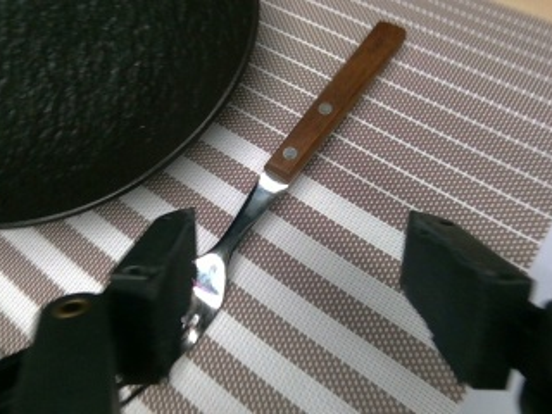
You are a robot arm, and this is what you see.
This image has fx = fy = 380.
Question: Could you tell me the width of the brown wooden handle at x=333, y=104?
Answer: 1.5 cm

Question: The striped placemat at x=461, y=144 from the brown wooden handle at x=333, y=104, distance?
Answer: 6.0 cm

